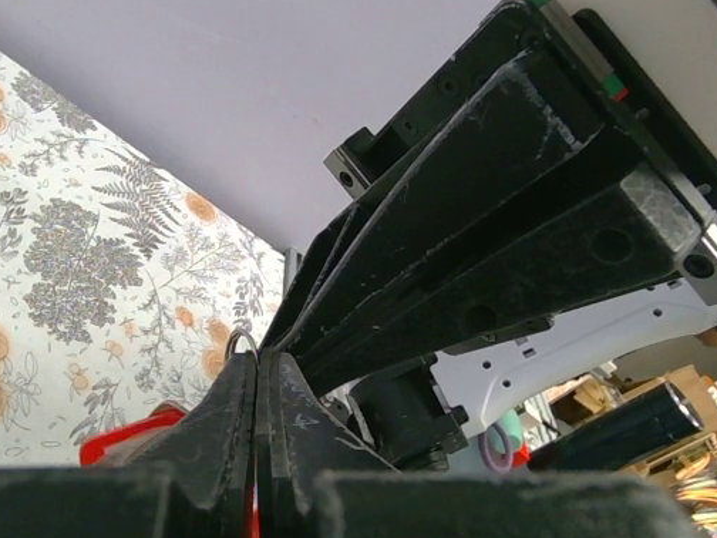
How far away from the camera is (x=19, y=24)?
23.00 inches

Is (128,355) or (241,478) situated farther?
(128,355)

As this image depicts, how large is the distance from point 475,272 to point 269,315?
514mm

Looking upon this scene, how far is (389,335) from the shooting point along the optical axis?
0.151 m

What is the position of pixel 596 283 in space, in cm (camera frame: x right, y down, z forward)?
(4.9, 0.3, 13.4)

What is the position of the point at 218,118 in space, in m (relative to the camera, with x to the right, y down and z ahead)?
(-0.156, -0.166, 0.667)

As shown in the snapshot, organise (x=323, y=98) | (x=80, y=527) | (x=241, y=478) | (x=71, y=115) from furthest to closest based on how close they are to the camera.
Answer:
(x=323, y=98), (x=71, y=115), (x=241, y=478), (x=80, y=527)

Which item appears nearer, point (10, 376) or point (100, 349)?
point (10, 376)

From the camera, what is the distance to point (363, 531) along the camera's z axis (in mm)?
31

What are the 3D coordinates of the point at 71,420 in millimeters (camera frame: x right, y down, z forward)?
(-191, 101, 382)

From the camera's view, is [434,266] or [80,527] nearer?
[80,527]

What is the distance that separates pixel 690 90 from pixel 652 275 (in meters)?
0.037

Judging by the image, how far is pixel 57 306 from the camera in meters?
0.432

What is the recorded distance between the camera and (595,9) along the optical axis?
13.3cm

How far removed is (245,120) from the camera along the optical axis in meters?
0.671

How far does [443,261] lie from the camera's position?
5.75 inches

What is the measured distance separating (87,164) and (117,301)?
164 mm

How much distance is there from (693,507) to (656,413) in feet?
8.298

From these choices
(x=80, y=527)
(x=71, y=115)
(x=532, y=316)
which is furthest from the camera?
(x=71, y=115)

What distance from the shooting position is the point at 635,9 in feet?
0.422

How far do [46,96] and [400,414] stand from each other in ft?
1.522

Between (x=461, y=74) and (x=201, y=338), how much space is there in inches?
17.11

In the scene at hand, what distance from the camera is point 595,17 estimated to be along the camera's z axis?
13.2 centimetres
